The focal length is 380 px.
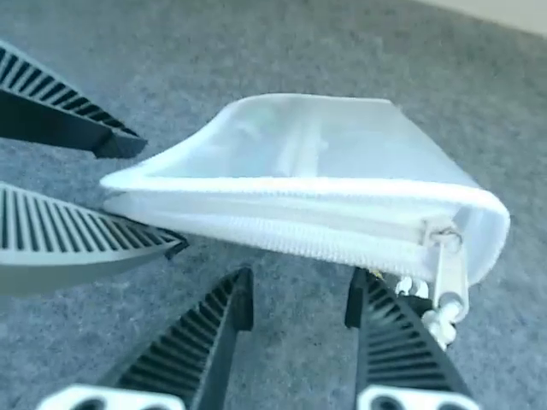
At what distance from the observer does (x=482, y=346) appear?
215mm

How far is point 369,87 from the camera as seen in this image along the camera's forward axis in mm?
330

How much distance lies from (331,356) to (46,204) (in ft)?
0.525

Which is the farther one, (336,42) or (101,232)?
(336,42)

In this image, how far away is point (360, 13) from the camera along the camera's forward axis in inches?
15.49

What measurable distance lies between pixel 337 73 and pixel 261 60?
69 mm

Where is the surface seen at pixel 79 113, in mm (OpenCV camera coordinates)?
(-82, -37, 155)

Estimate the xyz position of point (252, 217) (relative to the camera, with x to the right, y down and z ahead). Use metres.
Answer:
(-0.011, 0.004, 0.127)

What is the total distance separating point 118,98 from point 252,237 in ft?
0.799

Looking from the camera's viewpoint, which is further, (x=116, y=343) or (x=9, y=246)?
(x=116, y=343)

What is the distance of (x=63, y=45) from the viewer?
0.355 metres

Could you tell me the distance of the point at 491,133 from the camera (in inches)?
12.04

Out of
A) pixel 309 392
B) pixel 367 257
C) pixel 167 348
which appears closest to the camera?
pixel 167 348

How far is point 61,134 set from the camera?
157 millimetres

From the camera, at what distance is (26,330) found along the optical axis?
0.213 meters

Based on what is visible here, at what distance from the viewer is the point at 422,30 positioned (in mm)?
384

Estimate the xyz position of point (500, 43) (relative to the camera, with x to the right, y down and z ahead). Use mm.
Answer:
(214, -161, 382)

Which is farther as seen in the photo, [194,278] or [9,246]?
[194,278]

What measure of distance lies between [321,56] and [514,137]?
0.175 m

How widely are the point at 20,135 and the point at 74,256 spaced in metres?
0.065

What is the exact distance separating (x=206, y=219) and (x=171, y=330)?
0.144 feet

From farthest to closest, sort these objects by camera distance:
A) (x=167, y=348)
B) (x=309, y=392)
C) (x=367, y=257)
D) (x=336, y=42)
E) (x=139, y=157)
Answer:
1. (x=336, y=42)
2. (x=139, y=157)
3. (x=309, y=392)
4. (x=367, y=257)
5. (x=167, y=348)

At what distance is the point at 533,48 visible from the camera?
384mm
